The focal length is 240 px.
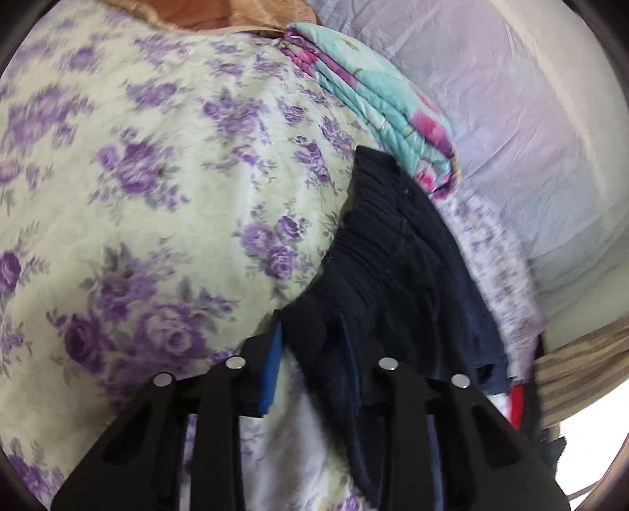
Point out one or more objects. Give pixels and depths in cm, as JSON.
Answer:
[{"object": "bed", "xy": [157, 177], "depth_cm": 9.8}, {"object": "folded turquoise-and-pink quilt", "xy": [374, 106], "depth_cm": 34.9}]

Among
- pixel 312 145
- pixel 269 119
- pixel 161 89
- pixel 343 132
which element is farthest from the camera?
pixel 343 132

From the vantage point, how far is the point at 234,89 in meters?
0.171

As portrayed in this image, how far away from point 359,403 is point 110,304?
9.1 centimetres

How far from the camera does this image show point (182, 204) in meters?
0.103

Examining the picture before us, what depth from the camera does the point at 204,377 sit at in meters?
0.068

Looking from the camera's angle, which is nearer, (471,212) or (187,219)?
(187,219)

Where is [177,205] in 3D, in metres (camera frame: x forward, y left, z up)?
(0.101, 0.064, 0.025)

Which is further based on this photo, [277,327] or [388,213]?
[388,213]

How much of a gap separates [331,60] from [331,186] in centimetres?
31.0

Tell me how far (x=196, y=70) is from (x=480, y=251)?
0.815 metres

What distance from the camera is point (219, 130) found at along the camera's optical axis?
13.9 centimetres

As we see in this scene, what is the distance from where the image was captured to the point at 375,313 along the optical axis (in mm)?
151

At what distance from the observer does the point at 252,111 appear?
0.164m

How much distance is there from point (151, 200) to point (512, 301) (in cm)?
103.0

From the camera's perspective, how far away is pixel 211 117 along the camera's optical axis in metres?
0.139

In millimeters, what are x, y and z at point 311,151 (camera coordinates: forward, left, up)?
(204, 0, 97)

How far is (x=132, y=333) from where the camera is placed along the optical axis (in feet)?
0.214
